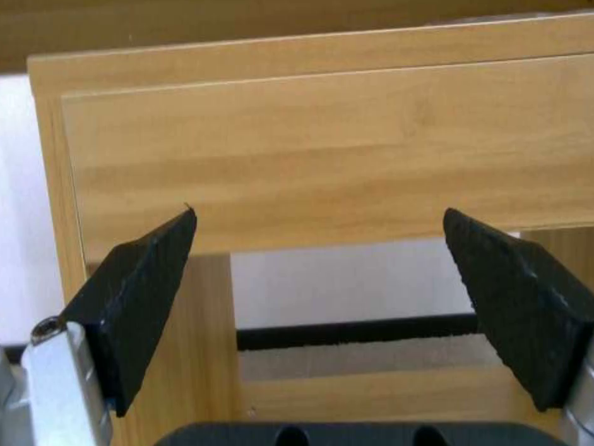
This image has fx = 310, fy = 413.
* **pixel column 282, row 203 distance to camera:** 139 millimeters
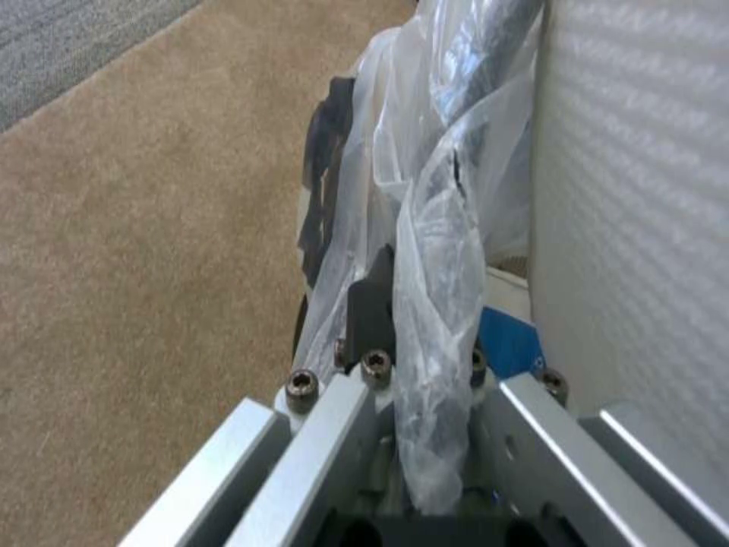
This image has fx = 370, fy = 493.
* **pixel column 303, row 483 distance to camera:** 65 millimeters
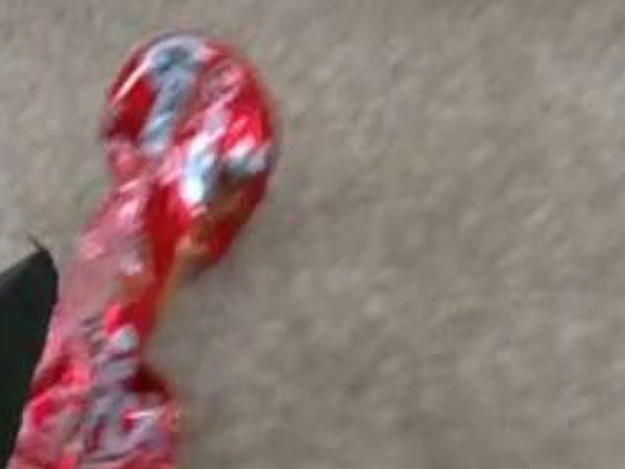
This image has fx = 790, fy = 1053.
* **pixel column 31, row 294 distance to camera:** 121 millimeters
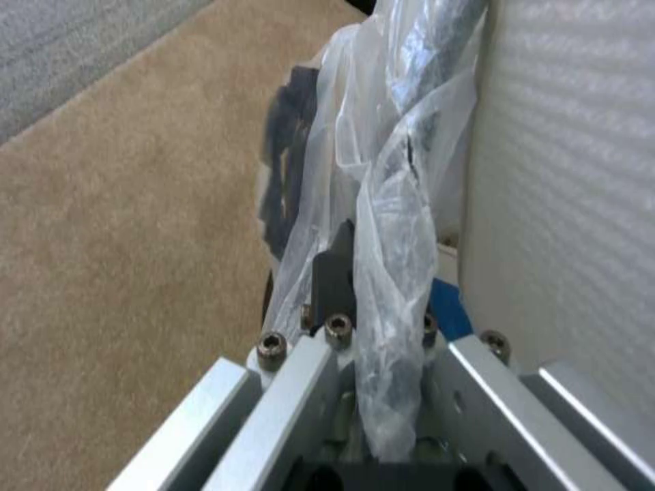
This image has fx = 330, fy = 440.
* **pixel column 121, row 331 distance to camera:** 369 millimeters
